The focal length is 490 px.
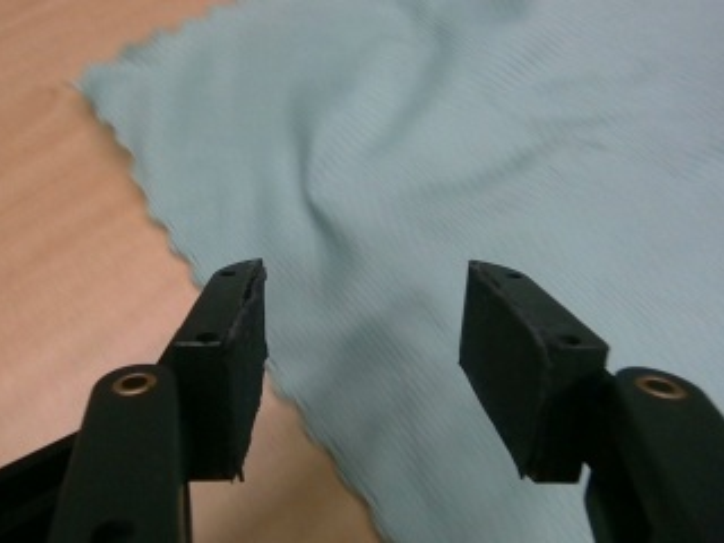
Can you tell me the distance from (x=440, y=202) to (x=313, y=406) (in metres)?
0.075

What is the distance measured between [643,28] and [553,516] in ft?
0.596

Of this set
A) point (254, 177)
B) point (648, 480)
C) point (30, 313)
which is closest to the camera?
point (648, 480)

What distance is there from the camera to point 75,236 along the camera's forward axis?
14.6cm

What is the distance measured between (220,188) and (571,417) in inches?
4.84

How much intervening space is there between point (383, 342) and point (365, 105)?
8.8cm

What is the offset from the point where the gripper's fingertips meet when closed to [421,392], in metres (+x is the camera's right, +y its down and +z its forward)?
(0.016, 0.024, 0.017)

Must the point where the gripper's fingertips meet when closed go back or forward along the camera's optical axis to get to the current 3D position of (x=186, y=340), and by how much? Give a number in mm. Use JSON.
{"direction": "back", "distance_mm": 45}

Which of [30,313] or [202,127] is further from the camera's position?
[202,127]

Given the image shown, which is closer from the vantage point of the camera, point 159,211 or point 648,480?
point 648,480

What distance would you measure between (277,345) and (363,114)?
88mm

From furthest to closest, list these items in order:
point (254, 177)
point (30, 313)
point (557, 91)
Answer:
point (557, 91) → point (254, 177) → point (30, 313)

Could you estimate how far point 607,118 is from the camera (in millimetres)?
176

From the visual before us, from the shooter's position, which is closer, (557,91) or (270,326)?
(270,326)

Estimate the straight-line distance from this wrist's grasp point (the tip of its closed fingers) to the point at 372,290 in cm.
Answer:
3.0

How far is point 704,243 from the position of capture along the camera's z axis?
0.155m

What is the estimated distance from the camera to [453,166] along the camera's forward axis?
0.541 ft

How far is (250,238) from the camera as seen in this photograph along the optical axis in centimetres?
14.9

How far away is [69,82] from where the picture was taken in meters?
0.175

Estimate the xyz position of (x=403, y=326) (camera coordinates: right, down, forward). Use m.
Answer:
(0.011, 0.015, 0.139)

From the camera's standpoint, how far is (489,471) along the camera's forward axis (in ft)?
0.405

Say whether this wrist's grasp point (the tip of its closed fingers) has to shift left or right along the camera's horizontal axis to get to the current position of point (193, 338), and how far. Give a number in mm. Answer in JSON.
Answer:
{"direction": "left", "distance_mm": 23}

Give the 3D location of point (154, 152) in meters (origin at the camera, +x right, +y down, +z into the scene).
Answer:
(-0.071, -0.041, 0.162)

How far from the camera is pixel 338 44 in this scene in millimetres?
188

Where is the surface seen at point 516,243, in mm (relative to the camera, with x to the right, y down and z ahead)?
(46, -8, 152)

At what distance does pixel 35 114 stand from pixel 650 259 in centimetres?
21.0

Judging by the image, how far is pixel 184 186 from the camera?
0.156 metres
